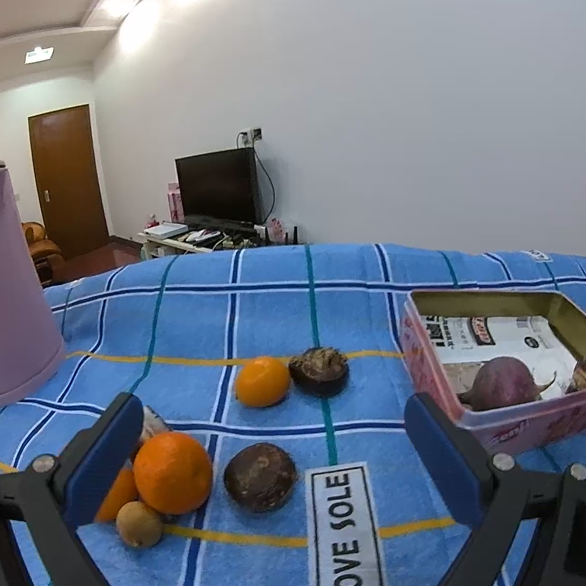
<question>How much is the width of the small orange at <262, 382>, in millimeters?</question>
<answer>The width of the small orange at <262, 382> is 42 mm.</answer>
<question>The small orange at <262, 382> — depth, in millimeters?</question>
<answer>The small orange at <262, 382> lies at roughly 219 mm from the camera.</answer>
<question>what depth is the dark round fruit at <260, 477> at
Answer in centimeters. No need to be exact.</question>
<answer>The dark round fruit at <260, 477> lies at roughly 15 cm from the camera.</answer>
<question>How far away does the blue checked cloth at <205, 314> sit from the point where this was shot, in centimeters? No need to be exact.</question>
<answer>The blue checked cloth at <205, 314> sits 31 cm from the camera.</answer>
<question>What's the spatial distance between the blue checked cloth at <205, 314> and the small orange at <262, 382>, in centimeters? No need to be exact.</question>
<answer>The actual distance between the blue checked cloth at <205, 314> and the small orange at <262, 382> is close to 12 cm.</answer>
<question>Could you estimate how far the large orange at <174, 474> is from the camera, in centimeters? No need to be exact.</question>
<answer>The z-distance from the camera to the large orange at <174, 474> is 14 cm.</answer>
